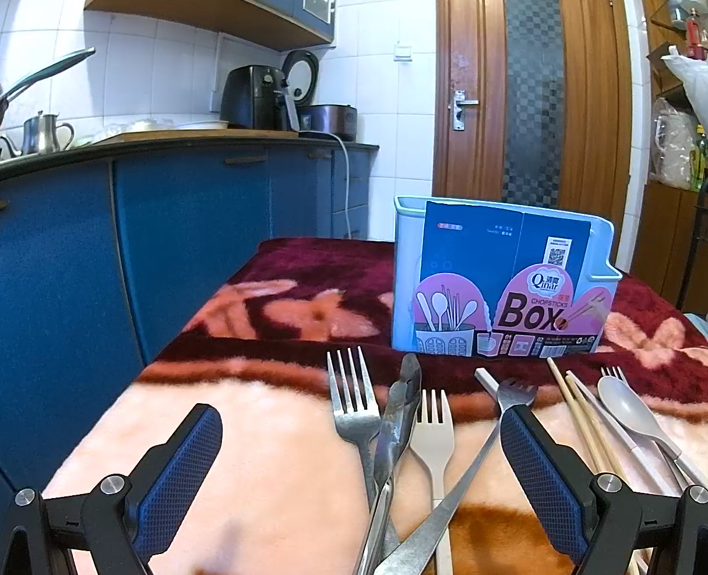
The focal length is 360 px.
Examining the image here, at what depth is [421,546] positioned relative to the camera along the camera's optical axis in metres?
0.112

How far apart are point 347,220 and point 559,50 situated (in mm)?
1193

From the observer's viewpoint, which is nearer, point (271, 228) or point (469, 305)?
point (469, 305)

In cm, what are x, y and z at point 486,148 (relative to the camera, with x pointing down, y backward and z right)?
(-58.4, -135.2, 54.5)

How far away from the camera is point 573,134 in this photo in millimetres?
1188

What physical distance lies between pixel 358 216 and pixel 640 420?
4.793 feet

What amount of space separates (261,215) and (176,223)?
296 mm

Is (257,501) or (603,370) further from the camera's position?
(603,370)

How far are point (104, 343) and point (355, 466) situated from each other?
580 millimetres

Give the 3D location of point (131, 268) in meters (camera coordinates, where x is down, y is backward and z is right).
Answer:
(-0.040, -0.567, -0.405)

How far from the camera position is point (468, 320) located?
0.242 metres

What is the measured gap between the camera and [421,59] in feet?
4.369

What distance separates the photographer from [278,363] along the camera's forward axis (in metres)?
0.243

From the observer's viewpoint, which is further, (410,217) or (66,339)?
(66,339)

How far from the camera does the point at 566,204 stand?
129.9cm

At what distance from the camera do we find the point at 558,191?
4.246 feet

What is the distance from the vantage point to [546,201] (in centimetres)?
133.0
